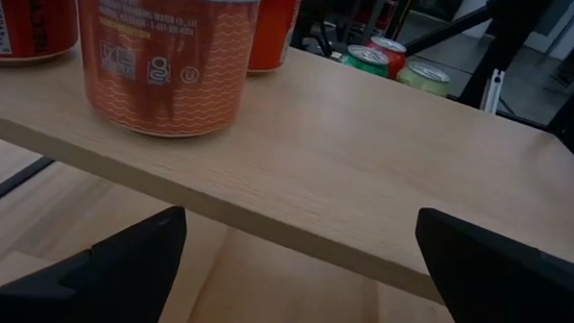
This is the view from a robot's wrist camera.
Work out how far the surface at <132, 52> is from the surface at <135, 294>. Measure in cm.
about 7.8 cm
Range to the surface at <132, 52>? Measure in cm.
about 11.1 cm
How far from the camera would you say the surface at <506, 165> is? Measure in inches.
about 8.6 in
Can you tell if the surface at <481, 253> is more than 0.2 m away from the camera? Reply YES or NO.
NO
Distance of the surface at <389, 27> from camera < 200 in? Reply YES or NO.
YES
